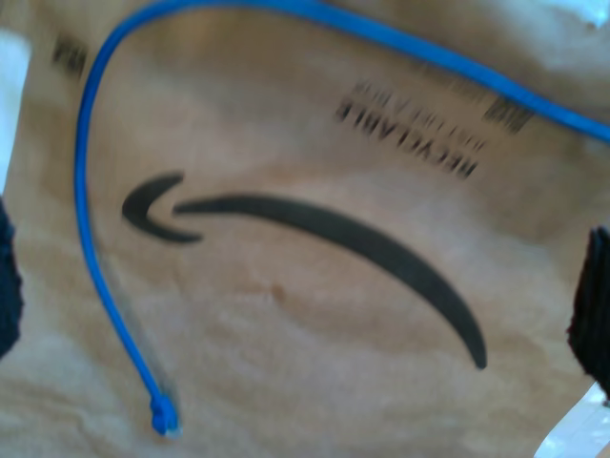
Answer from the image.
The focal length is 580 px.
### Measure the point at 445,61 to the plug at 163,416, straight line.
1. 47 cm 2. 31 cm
2

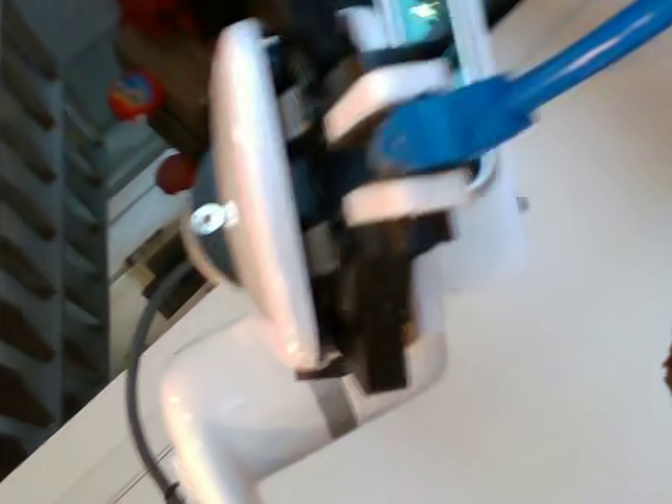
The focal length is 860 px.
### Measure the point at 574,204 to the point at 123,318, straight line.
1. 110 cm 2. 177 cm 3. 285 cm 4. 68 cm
3

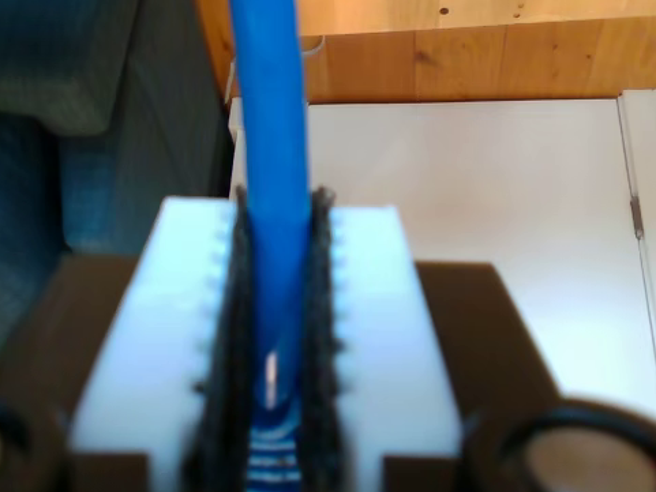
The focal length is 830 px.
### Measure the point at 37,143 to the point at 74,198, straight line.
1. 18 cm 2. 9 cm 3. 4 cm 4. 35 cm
2

